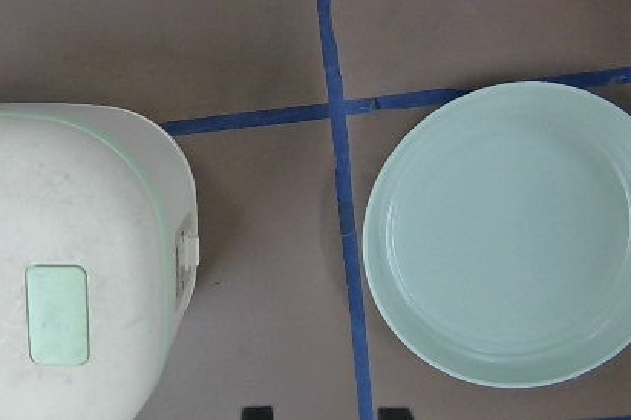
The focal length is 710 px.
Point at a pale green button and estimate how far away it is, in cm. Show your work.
Pixel: (55, 287)
Edges: (57, 265), (57, 365)
Span in the image = 365 - 265 = 100 px
Physical span ≈ 4.4 cm
Depth = focal length × physical span / span in the image = 710 × 4.4 / 100 = 31.2 cm
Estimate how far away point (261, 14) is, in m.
0.461
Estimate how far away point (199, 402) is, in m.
0.511
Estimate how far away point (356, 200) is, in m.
0.480
